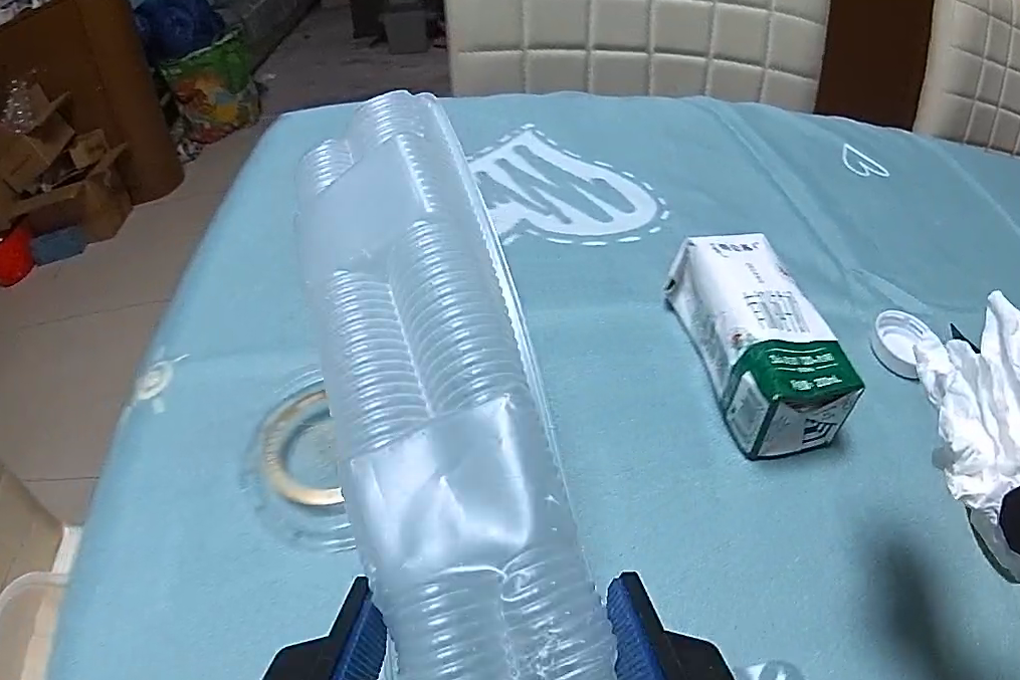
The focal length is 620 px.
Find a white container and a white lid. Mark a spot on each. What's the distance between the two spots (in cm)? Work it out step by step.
White container: at (471, 554), depth ≈ 10.9 cm
White lid: at (895, 332), depth ≈ 27.0 cm
Gap across the image ≈ 22.4 cm
Depth gap = 27.0 - 10.9 = 16.1 cm
Total distance = √(gap across the image² + depth gap²) = √(22.4² + 16.1²) = 27.6 cm
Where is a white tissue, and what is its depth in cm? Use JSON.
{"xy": [1012, 405], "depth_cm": 11.4}
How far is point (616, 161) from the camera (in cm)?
38.2
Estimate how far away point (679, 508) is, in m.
0.226
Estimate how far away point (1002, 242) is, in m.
0.345
